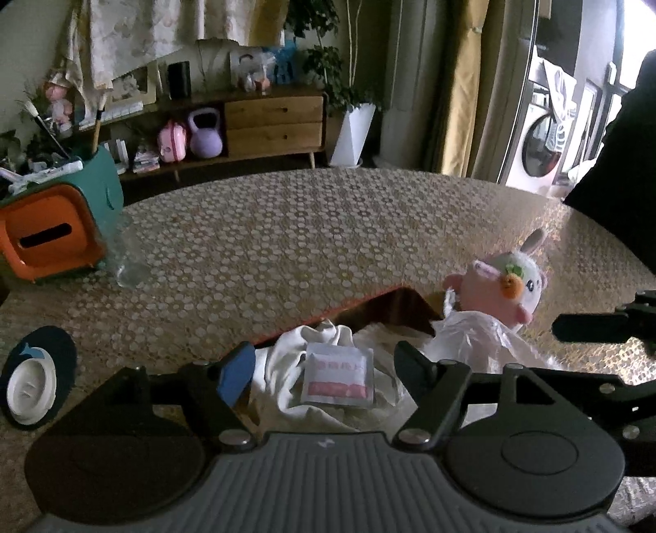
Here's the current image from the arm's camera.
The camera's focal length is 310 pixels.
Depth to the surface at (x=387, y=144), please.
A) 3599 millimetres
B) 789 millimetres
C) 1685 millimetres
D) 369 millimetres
C)
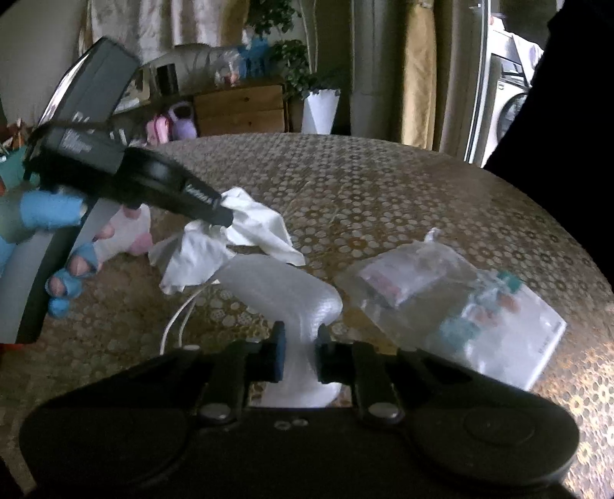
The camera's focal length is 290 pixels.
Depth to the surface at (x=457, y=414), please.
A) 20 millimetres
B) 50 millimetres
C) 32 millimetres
B)
